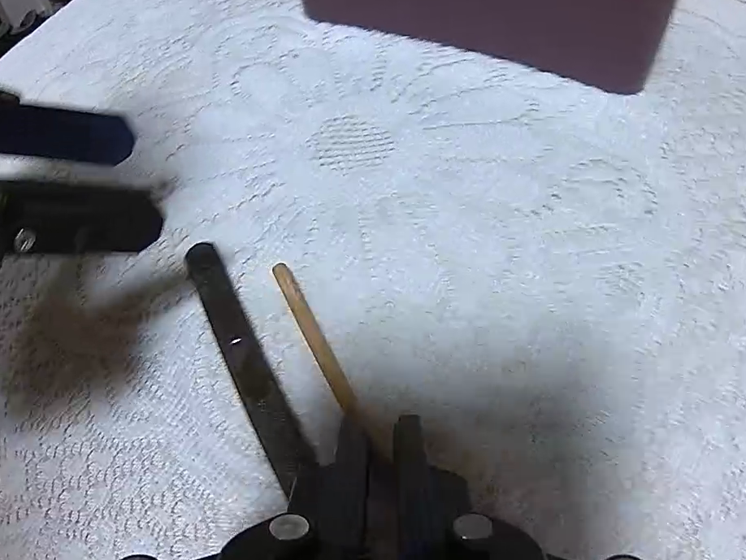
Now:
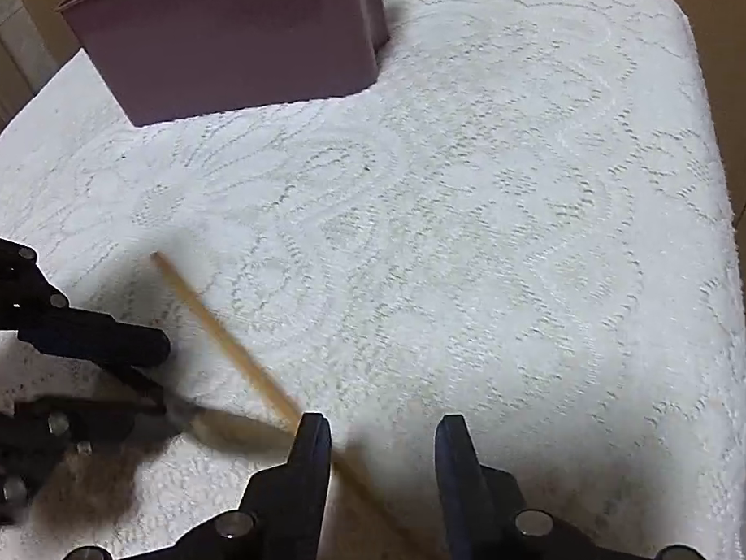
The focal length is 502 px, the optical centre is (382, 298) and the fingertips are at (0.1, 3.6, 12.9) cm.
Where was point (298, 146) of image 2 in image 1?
[558, 140]
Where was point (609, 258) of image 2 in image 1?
out of view
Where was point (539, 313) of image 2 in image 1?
out of view
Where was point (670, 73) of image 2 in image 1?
out of view
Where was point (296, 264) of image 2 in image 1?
[566, 318]
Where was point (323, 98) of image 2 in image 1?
[583, 83]
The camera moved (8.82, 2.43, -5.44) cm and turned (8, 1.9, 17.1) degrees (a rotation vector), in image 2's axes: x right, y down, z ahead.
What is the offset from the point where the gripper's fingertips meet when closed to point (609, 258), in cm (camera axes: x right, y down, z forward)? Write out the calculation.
Match in image 1: out of view, so can't triangulate
Estimated depth ≈ 17.4 cm
Right of the camera ≈ 8.5 cm
Down from the camera ≈ -1.5 cm
From the fingertips = (right, down, depth) − fingertips = (8.5, -1.5, 17.4) − (0.1, 3.6, 12.9) = (8.4, -5.1, 4.5) cm
Is that point where the fingertips would close? no
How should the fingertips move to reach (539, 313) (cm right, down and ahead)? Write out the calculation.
Match in image 1: out of view, so can't triangulate
Estimated depth ≈ 16.7 cm
Right of the camera ≈ 5.4 cm
Down from the camera ≈ 0.5 cm
From the fingertips = (right, down, depth) − fingertips = (5.4, 0.5, 16.7) − (0.1, 3.6, 12.9) = (5.3, -3.1, 3.8) cm
Is that point where the fingertips would close? no
